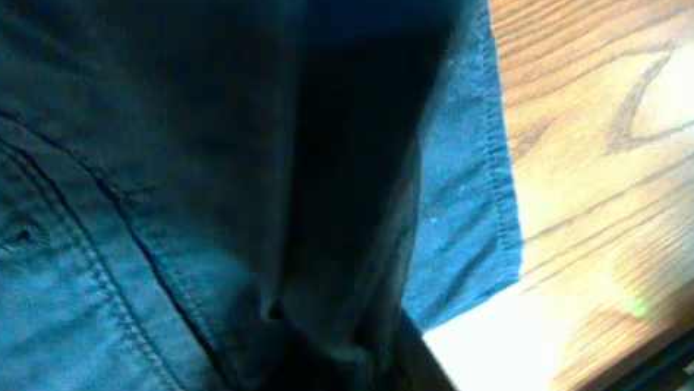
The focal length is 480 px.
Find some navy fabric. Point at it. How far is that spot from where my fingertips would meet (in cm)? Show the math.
Where the fingertips would meet: pixel (352, 330), depth: about 9.5 cm
Navy fabric: pixel (466, 251), depth: about 24.2 cm
Ahead = object depth - fingertip depth = 24.2 - 9.5 = 14.7 cm
Right of the fingertips: about 5.6 cm
Down from the fingertips: about 1.2 cm
Straight-line distance = sqrt(ahead^2 + right^2 + down^2) = sqrt(14.7^2 + 5.6^2 + 1.2^2) = 15.8 cm
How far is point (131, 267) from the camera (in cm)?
18.4
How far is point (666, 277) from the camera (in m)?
0.311
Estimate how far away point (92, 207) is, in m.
0.176
